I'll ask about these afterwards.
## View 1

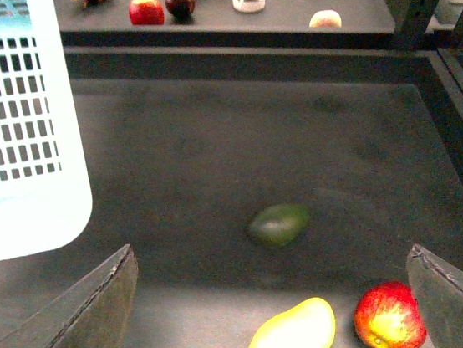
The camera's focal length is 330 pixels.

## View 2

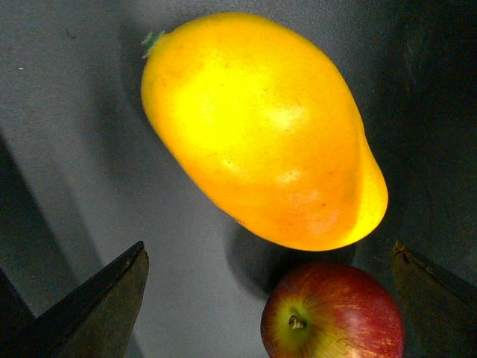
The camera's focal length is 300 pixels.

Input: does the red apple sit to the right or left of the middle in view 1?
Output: right
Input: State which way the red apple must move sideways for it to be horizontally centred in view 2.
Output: left
